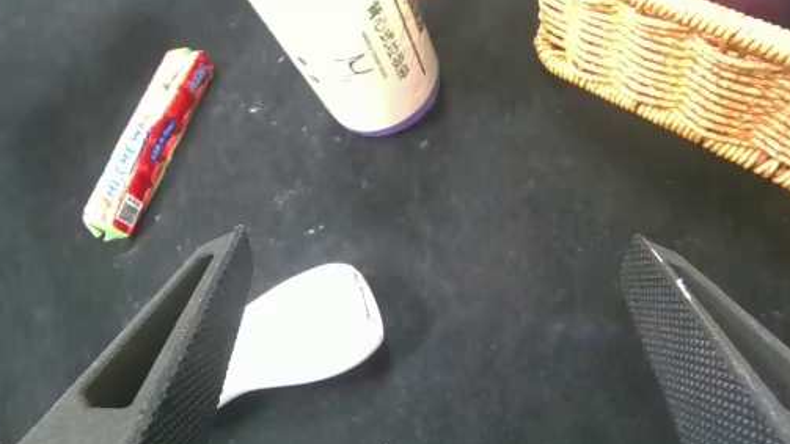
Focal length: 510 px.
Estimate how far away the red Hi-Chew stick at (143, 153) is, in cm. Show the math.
Actual span ≈ 13.0 cm
Edge pixels: (100, 236), (196, 52)
Apparent span = √((196 - 100)² + (236 - 52)²) = 208 px
Distance = focal length × actual span / apparent span = 510 × 13.0 / 208 = 31.9 cm
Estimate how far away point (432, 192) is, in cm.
25.5
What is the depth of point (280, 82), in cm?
31.7
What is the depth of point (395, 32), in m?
0.22
